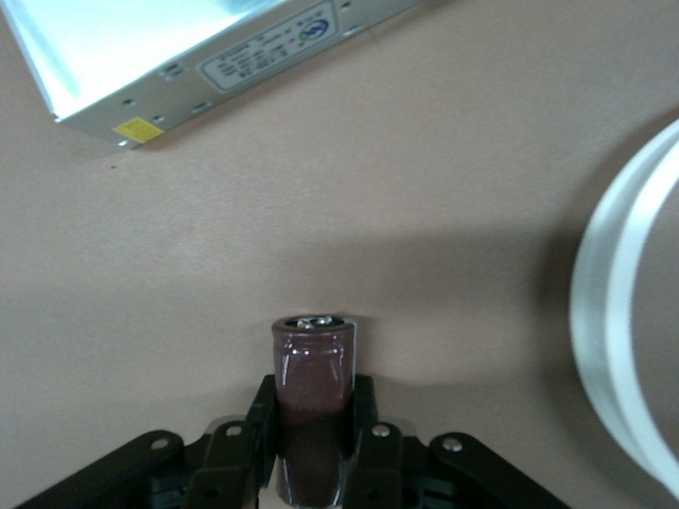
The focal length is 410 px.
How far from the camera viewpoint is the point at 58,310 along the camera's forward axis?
16.9 cm

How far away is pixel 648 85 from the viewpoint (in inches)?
5.77

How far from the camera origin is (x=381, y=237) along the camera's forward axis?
0.515 feet

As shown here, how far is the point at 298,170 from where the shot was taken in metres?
0.158

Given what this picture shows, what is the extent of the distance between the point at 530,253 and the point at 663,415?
3.02 inches

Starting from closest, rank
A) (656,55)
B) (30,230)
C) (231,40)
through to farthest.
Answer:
(231,40), (656,55), (30,230)

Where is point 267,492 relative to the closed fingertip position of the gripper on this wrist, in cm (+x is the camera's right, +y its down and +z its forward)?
(-2.0, 3.3, 0.2)

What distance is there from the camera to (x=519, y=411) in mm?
155

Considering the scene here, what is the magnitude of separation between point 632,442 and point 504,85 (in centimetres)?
12.9

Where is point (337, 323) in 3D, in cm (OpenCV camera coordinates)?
(-0.2, 2.3, 14.6)

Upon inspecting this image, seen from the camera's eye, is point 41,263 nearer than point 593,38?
No

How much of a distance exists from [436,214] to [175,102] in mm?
102

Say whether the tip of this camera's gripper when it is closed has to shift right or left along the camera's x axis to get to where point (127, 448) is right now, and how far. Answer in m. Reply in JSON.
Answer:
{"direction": "left", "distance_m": 0.047}

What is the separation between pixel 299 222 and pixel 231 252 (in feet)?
0.097

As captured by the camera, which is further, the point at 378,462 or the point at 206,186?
the point at 206,186

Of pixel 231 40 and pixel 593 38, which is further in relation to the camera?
pixel 593 38

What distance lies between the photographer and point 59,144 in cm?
16.5

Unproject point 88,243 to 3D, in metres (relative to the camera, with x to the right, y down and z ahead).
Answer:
(-0.104, -0.006, 0.166)

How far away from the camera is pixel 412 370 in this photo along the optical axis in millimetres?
158

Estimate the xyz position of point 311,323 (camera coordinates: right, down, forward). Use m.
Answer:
(-0.011, 0.023, 0.147)

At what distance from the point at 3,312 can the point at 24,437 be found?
0.176 feet

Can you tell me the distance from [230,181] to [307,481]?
0.369 feet

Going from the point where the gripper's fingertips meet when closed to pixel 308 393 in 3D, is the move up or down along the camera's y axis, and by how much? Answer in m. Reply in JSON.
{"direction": "up", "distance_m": 0.018}

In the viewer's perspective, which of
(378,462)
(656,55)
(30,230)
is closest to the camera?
(378,462)

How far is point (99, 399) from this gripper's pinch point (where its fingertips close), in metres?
0.091

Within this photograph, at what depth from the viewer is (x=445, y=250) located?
0.509ft

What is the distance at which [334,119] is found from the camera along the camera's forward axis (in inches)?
6.15
